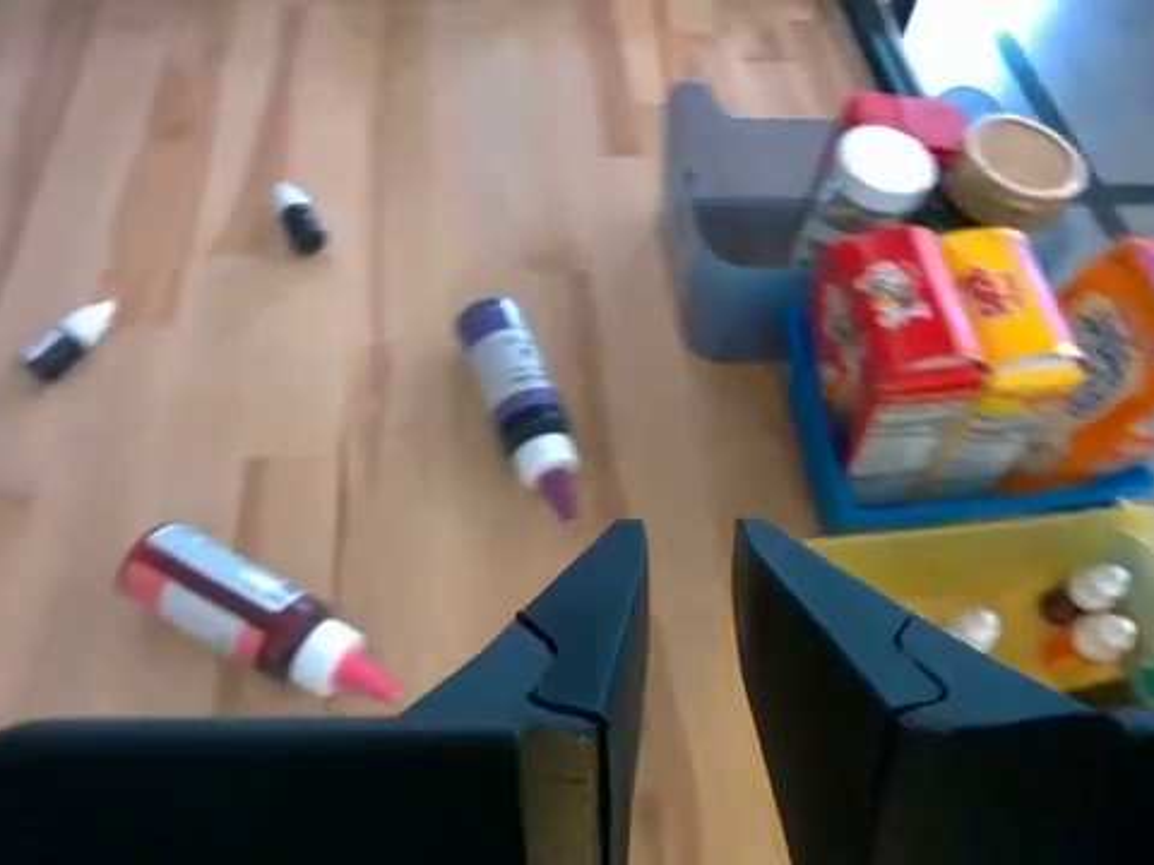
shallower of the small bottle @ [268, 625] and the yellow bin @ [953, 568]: The small bottle.
